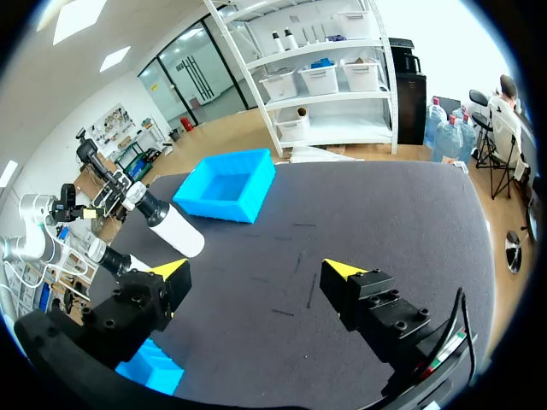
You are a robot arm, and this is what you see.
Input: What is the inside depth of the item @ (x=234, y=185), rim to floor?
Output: 0.067m
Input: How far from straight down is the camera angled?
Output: 44 degrees
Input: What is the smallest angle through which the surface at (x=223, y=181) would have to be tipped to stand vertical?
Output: 86 degrees
